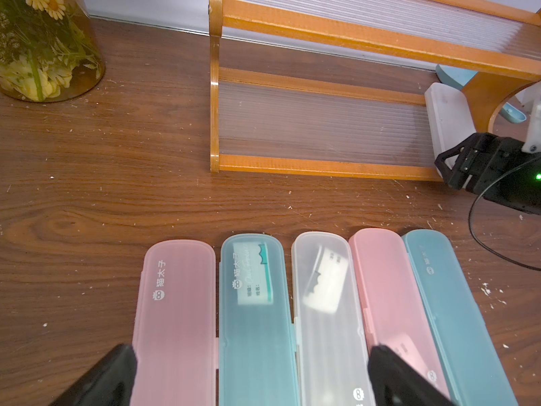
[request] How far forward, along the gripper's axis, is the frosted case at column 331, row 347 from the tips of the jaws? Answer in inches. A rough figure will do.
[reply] Around 4 inches to go.
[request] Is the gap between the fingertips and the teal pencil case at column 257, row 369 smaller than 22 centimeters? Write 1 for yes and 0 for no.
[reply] 1
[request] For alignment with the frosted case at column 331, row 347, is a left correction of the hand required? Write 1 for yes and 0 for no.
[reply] 0
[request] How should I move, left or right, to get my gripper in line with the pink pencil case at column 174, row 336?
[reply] Left!
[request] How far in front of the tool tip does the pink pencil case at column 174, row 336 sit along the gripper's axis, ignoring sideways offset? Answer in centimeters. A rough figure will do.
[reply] Roughly 8 centimeters ahead of the tips.
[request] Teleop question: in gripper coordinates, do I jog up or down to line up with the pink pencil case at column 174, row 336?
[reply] Shift down.
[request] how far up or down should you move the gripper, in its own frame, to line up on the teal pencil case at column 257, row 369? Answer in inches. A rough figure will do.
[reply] Go 5 inches down.
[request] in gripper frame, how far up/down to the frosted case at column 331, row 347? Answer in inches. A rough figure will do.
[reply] You'd move 5 inches down.
